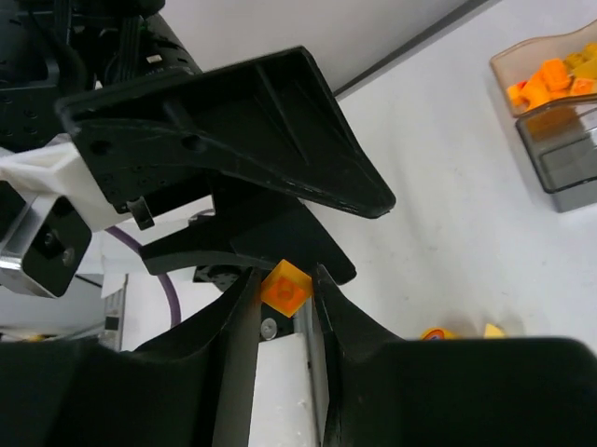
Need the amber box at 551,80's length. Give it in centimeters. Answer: 3.6 centimetres end to end.
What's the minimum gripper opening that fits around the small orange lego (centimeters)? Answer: The small orange lego: about 1.8 centimetres.
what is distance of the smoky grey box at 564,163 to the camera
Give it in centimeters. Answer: I'd estimate 35.5 centimetres.
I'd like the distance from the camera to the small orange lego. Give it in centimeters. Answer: The depth is 14.3 centimetres.
